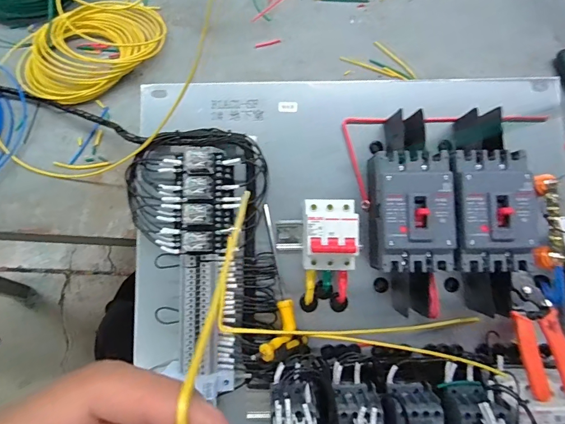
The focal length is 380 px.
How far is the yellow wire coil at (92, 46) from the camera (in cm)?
57.6
